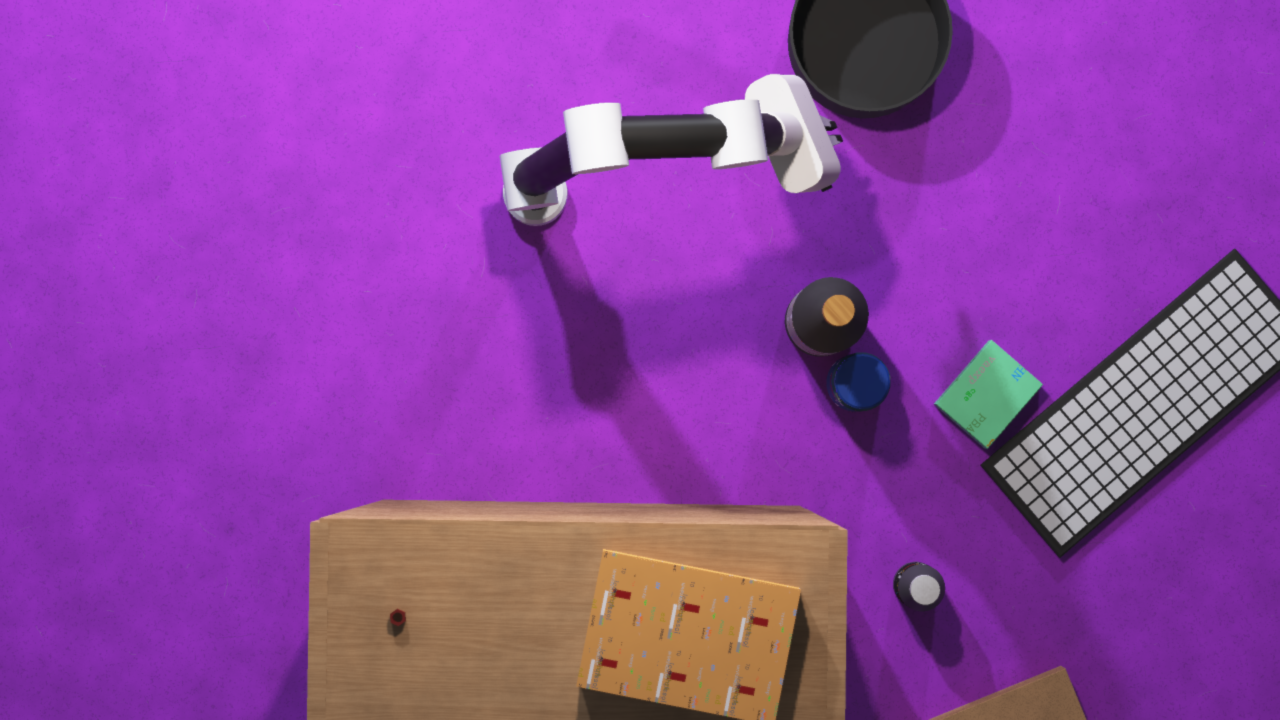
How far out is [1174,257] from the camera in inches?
122.19

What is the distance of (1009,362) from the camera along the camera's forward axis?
3073mm

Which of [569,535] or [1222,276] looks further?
[1222,276]

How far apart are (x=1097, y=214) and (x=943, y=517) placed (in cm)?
36.5

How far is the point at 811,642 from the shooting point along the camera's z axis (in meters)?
2.48

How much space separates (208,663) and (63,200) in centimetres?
52.1

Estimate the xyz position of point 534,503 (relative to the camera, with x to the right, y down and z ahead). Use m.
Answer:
(-0.111, 0.151, 3.035)

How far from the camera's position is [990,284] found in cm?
310.3

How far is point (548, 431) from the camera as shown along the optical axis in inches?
122.06

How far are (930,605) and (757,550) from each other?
569 mm

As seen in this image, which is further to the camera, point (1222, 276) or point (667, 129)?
point (1222, 276)

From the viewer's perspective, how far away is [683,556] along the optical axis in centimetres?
248.6

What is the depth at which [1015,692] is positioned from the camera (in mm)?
3058

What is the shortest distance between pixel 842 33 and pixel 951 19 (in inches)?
5.54

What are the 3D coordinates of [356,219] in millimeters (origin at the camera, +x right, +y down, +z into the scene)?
(-305, -151, 3106)

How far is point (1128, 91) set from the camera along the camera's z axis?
122.35 inches
